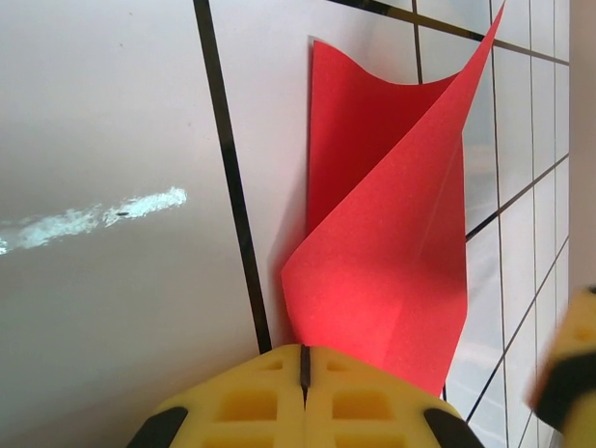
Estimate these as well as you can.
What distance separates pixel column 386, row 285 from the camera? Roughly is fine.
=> About 5 inches.
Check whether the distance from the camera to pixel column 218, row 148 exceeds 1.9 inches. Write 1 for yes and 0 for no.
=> 1
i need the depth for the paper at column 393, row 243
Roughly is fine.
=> The camera is 5 inches from the paper at column 393, row 243.
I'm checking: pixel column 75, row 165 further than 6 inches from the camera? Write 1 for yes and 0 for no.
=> 0
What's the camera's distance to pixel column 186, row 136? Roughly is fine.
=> It's about 3 inches away.
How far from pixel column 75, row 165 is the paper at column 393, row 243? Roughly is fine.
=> Estimated: 3 inches.
